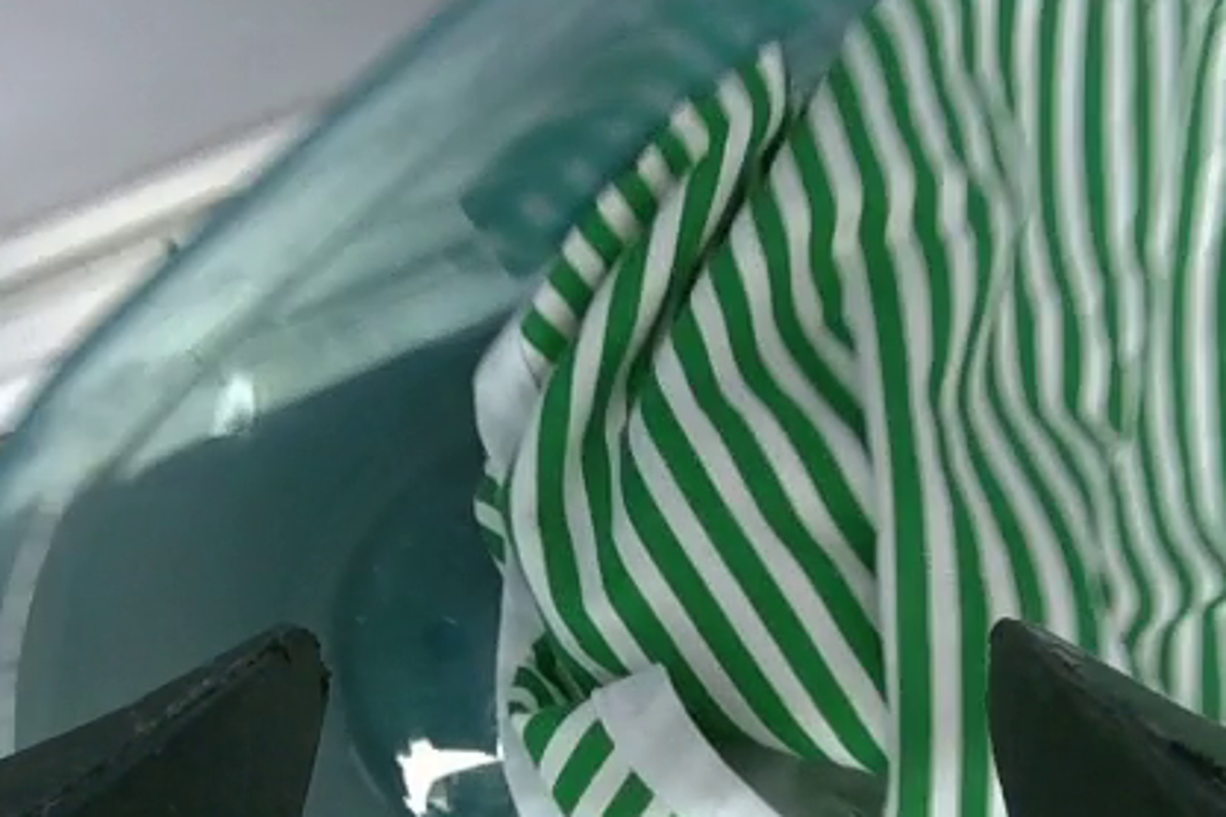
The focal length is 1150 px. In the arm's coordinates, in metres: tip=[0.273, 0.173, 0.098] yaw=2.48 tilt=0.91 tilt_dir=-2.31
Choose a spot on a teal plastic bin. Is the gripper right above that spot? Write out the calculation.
Teal plastic bin: at (251, 456)
Where the gripper would land: (633, 634)
Offset right in the picture ≈ -0.061 m
Offset up in the picture ≈ 0.028 m
Picture right, in the arm's axes = (cos(yaw), sin(yaw)) = (cos(2.48), sin(2.48)) = (-0.789, 0.614)
Picture up, in the arm's axes = (-sin(yaw), cos(yaw)) = (-0.614, -0.789)
Move = offset right × picture right + offset up × picture up = -0.061 × (-0.789, 0.614) + 0.028 × (-0.614, -0.789) = (0.031, -0.060) m
Target = tip + move = (0.273, 0.173) + (0.031, -0.060) = (0.304, 0.113) m
Length of the move = √(0.031² + (-0.060)²) = 0.068 m
Lined up (within 0.02 m)? 0.068 ≥ 0.02, so no
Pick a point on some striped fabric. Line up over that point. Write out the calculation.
Striped fabric: at (1118, 318)
Where the gripper would land: (633, 634)
Offset right in the picture ≈ 0.091 m
Offset up in the picture ≈ 0.054 m
Picture right, in the arm's axes = (cos(yaw), sin(yaw)) = (cos(2.48), sin(2.48)) = (-0.789, 0.614)
Picture up, in the arm's axes = (-sin(yaw), cos(yaw)) = (-0.614, -0.789)
Move = offset right × picture right + offset up × picture up = 0.091 × (-0.789, 0.614) + 0.054 × (-0.614, -0.789) = (-0.105, 0.013) m
Target = tip + move = (0.273, 0.173) + (-0.105, 0.013) = (0.168, 0.186) m
Length of the move = √((-0.105)² + 0.013²) = 0.106 m
Lined up already (within 0.02 m)? 0.106 ≥ 0.02, so no
